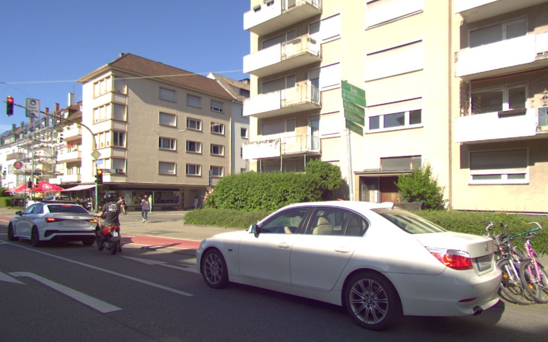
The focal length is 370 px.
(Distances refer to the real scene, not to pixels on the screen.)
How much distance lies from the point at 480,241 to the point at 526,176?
14725 mm

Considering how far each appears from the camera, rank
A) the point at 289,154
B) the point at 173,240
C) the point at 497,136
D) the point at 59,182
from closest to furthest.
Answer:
1. the point at 173,240
2. the point at 497,136
3. the point at 289,154
4. the point at 59,182

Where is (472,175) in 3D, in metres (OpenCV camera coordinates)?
(9.08, 0.22, 17.24)

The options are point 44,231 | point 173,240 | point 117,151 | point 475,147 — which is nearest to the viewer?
point 44,231

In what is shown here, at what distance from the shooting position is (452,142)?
17769mm

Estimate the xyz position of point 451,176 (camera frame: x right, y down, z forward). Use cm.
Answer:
(832, 24, 1761)

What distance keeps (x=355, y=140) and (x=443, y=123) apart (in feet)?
15.0

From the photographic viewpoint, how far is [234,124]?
51413 mm

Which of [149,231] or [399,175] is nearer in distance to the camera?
[149,231]

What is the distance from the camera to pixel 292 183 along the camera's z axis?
17.8 metres

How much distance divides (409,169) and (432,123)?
2.90 metres

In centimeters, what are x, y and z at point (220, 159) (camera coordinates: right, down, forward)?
(-702, -145, 4923)

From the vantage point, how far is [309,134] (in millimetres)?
21345

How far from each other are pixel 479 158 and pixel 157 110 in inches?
1356

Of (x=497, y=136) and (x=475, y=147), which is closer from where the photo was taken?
(x=497, y=136)

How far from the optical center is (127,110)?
39822 mm

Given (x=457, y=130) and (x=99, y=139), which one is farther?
(x=99, y=139)

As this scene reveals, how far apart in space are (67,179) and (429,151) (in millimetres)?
44250

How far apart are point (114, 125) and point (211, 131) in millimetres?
12835

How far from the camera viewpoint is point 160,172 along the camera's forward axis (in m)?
42.7

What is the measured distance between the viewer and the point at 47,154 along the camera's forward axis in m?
52.9

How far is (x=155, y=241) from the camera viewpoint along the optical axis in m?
13.1

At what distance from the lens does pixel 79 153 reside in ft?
149
